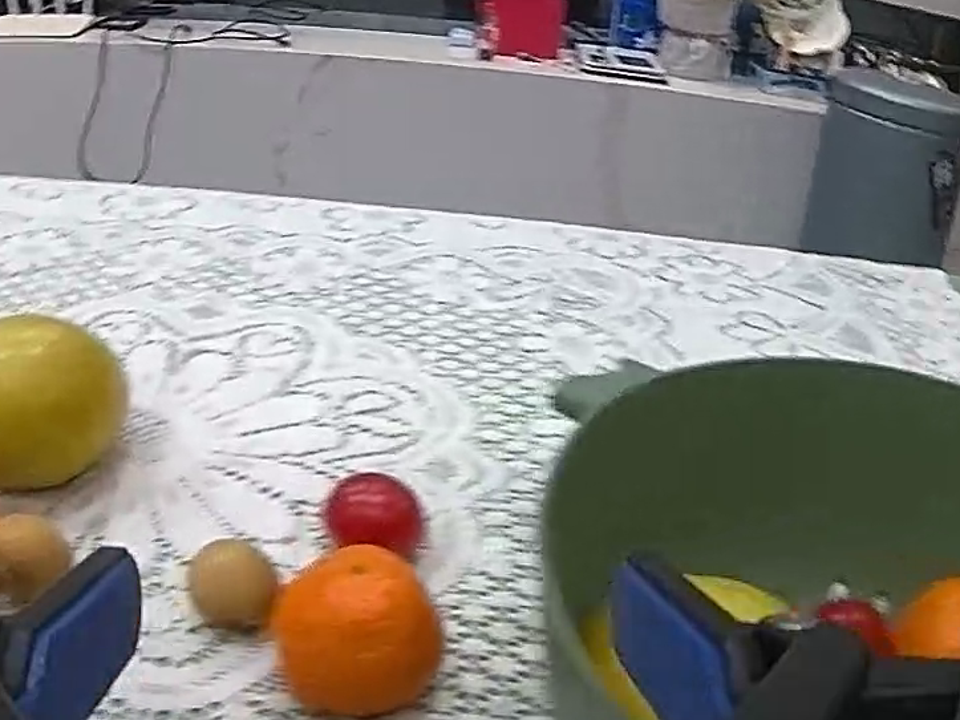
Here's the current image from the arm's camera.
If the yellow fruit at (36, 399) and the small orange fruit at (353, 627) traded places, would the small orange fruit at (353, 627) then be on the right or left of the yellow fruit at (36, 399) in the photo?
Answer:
Left.
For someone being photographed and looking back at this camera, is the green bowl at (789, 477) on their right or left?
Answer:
Left.
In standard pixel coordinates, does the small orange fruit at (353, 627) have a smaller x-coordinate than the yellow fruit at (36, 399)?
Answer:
No.
